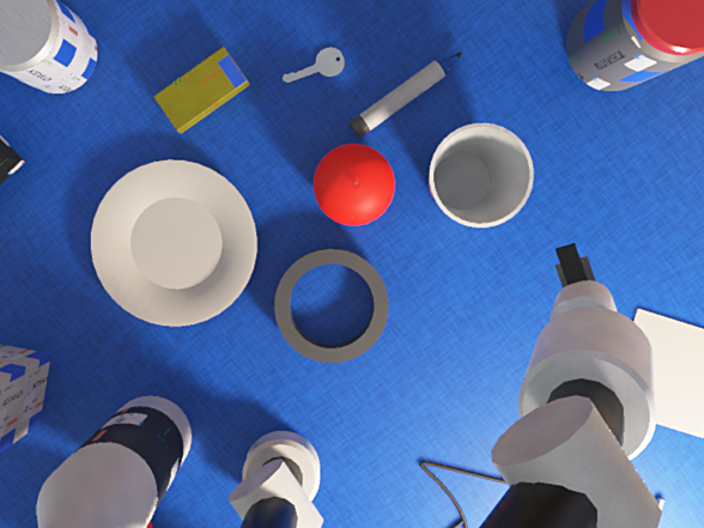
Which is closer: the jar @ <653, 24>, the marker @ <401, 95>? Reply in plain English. Pretty sure it's the jar.
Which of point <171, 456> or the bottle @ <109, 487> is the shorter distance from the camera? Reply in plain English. The bottle @ <109, 487>, by the look of it.
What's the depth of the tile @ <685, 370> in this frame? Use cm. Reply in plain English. The depth is 71.8 centimeters.
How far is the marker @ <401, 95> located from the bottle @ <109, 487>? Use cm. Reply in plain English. approx 40.4 centimeters
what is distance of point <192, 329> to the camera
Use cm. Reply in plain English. It's about 70.0 centimeters away.
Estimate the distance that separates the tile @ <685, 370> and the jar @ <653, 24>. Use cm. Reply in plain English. Roughly 33.0 centimeters in a straight line.
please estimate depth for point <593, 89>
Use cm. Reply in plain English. Depth: 70.2 centimeters.
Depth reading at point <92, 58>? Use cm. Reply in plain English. I'd estimate 66.6 centimeters.
